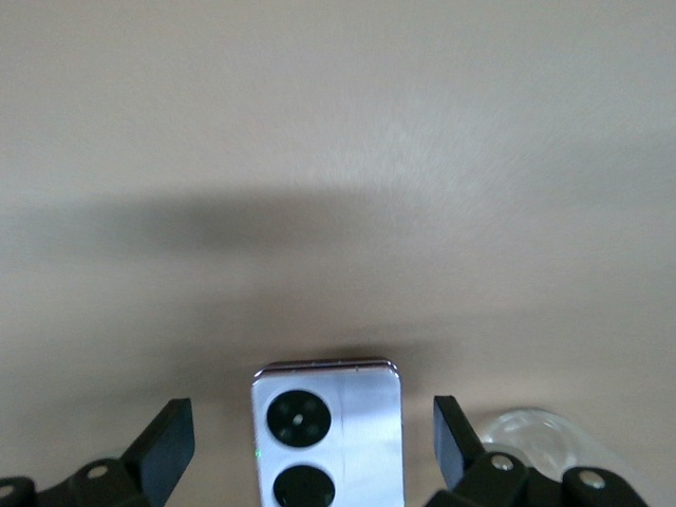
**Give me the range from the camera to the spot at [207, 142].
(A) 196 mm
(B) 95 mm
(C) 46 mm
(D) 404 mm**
A

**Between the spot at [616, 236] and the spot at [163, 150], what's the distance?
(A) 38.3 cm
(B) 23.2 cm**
B

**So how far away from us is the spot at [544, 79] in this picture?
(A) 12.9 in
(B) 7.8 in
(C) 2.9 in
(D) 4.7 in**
B

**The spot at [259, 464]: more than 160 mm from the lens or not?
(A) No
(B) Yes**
B

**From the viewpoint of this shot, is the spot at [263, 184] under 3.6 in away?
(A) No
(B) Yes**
A

